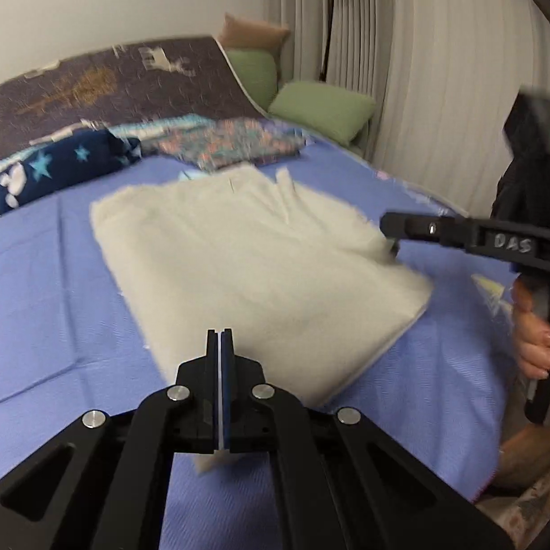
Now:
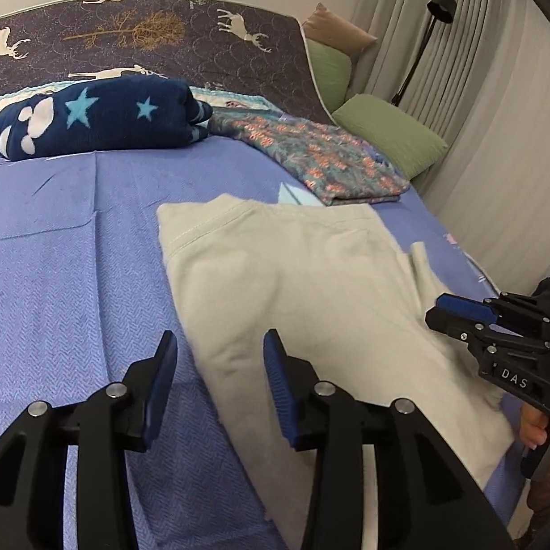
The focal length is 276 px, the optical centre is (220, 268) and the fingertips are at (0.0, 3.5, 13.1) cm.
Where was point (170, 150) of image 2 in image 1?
[106, 175]
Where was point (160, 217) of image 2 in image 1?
[90, 210]
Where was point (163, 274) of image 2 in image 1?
[97, 242]
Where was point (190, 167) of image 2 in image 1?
[116, 181]
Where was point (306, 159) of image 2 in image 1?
[198, 150]
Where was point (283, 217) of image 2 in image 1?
[166, 188]
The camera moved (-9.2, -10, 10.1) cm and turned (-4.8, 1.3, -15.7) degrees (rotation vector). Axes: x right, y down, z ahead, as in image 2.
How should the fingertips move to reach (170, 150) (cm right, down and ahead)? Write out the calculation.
Same point in image 1: (106, 175)
Lens distortion: too large to triangulate
Depth by eye ≈ 31.6 cm
Right of the camera ≈ -6.2 cm
Down from the camera ≈ -14.7 cm
Offset = (right, down, depth) − fingertips = (-6.2, -14.7, 31.6) − (0.0, 3.5, 13.1) = (-6.2, -18.2, 18.5) cm
If I closed now, would that point be between the fingertips? no
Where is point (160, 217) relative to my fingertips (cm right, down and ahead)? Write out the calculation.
Same point in image 1: (90, 210)
Lens distortion: too large to triangulate
Depth by eye ≈ 18.5 cm
Right of the camera = (x − centre x) × depth / focal length = (160 − 220) × 18.5 / 276 = -4.0 cm
Down from the camera = (y − centre y) × depth / focal length = (217 − 268) × 18.5 / 276 = -3.4 cm
Offset = (right, down, depth) − fingertips = (-4.0, -3.4, 18.5) − (0.0, 3.5, 13.1) = (-4.0, -6.9, 5.4) cm
If I closed now, would that point be between the fingertips? no
